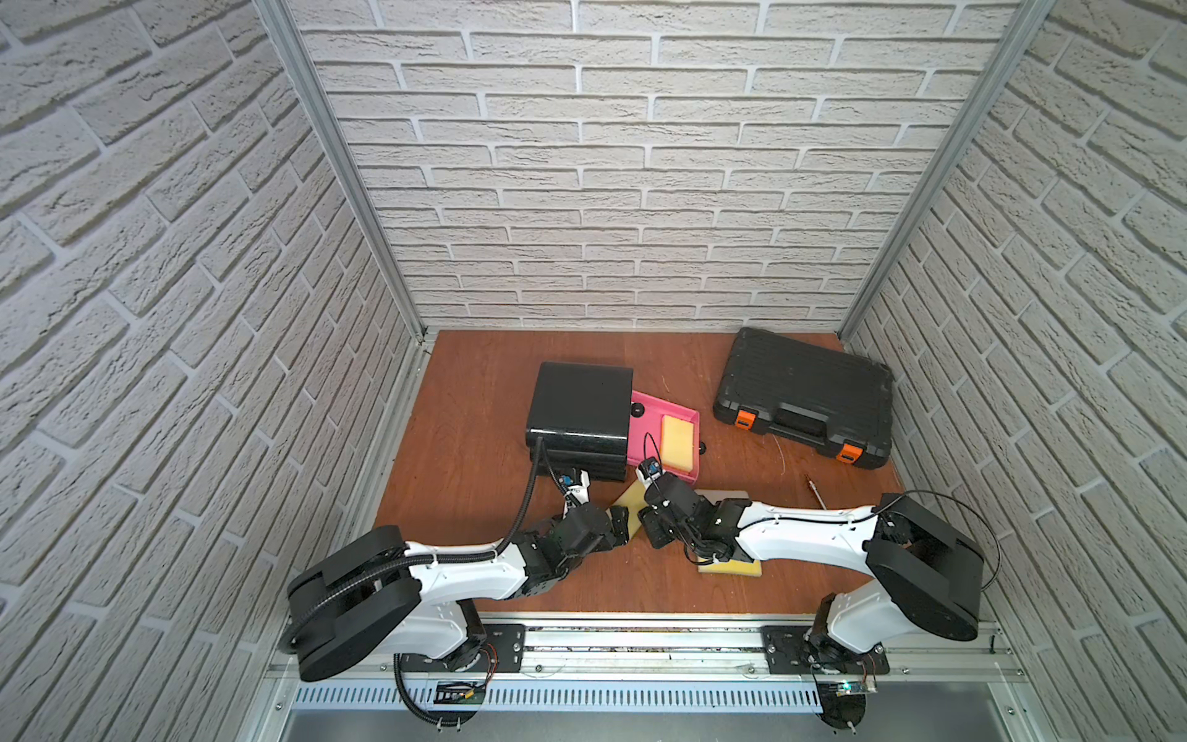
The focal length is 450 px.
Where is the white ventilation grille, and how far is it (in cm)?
(305, 699), 71.2 cm
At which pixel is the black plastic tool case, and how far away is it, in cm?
(834, 402), 100.0 cm
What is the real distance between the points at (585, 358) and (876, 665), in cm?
85.5
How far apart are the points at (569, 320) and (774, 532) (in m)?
0.838
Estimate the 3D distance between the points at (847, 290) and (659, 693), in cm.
102.3
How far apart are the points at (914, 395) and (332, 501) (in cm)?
125.5
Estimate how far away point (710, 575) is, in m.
0.837
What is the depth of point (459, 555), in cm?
53.3
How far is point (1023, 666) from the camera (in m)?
0.743
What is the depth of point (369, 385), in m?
1.034
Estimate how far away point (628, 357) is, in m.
1.189
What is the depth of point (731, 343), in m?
1.172
